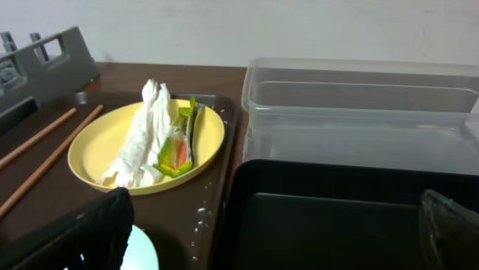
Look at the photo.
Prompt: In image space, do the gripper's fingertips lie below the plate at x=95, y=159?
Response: Yes.

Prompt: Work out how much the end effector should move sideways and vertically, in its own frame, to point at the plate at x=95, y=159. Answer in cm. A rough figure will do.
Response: Move the gripper 21 centimetres left and 13 centimetres down.

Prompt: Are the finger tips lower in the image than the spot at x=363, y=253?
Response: No.

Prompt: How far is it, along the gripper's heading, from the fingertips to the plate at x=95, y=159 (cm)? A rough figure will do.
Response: 22 centimetres more.

